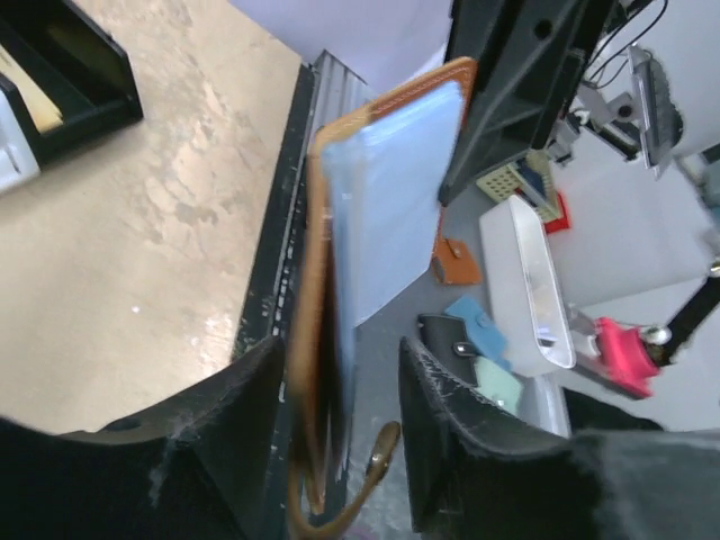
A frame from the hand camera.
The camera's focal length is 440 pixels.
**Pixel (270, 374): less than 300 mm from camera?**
yes

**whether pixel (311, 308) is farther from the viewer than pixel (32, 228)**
no

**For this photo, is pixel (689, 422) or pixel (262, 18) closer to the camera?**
pixel (262, 18)

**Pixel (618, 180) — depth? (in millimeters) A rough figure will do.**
2925 mm

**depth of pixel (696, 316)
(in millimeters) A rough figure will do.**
897 mm

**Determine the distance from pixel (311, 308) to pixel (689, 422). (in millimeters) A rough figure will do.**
2452 mm

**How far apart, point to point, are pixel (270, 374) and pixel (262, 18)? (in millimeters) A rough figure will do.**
767 mm

